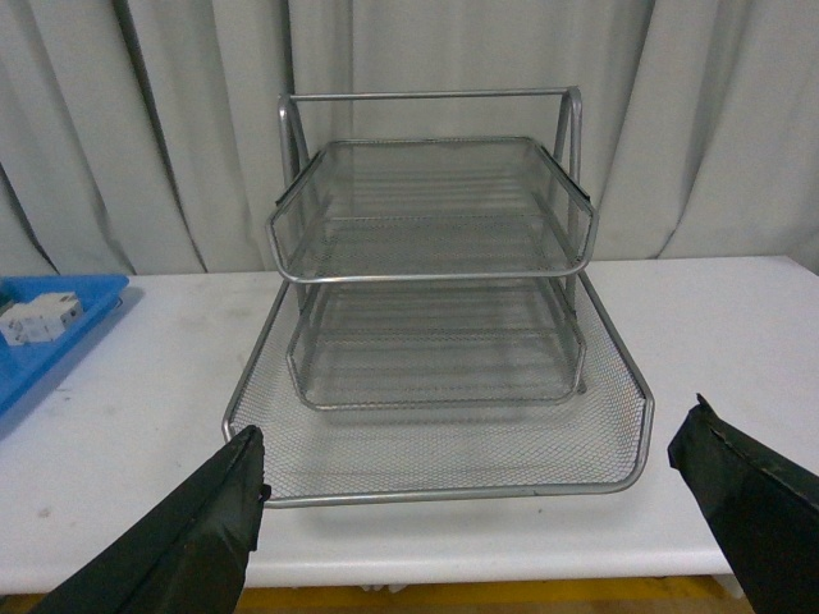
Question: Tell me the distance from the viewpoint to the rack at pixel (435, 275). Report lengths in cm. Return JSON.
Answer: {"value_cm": 37.3}

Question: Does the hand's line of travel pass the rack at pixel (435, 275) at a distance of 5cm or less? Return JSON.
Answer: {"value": false}

